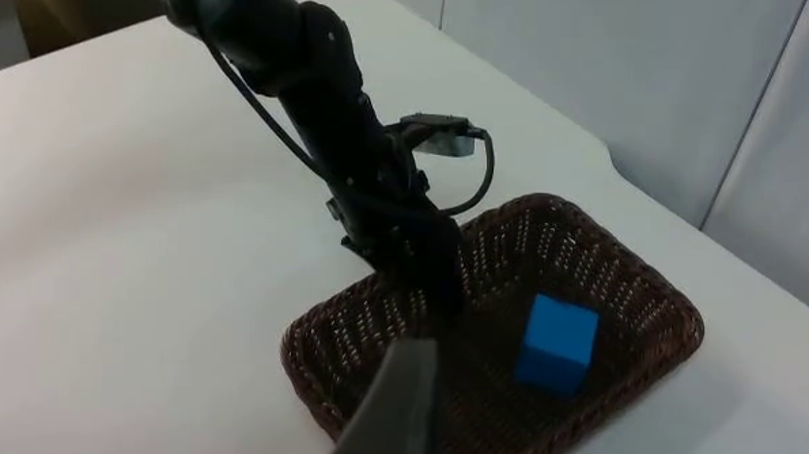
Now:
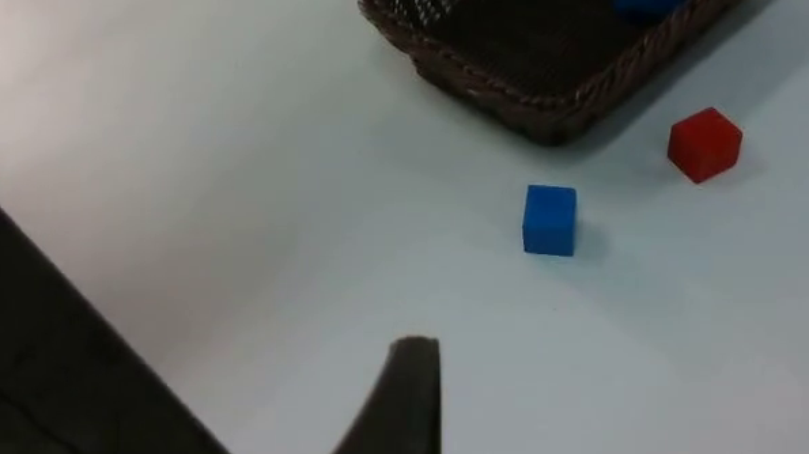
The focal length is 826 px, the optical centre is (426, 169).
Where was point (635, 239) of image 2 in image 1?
out of view
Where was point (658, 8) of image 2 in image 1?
[552, 387]
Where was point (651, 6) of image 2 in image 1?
[546, 383]
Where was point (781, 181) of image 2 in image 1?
out of view
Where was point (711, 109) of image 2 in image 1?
out of view
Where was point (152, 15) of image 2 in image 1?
[90, 281]
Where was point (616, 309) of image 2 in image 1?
out of view
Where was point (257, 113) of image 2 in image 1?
[166, 424]
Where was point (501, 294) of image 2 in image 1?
out of view
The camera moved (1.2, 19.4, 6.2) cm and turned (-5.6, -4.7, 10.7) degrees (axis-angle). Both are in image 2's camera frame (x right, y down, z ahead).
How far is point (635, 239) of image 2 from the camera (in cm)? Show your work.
In image 1: out of view, so can't triangulate
Depth by eye: about 48.0 cm
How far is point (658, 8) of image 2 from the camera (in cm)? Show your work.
In image 1: (552, 387)
Lens distortion: small
Without the rotation = (552, 387) rotated by (5.6, 4.7, -10.7) degrees = (650, 273)
Shift in y = 273 - 8 = 265 px
Pixels from centre = 273 - 169 = 104 px
Depth = (focal length * move down - pixels from centre * move ahead) / shift = (826 * 19.4 - 104 * 6.2) / 265 = (16024.4 - 644.8) / 265 = 15379.6 / 265 = 58.0 cm
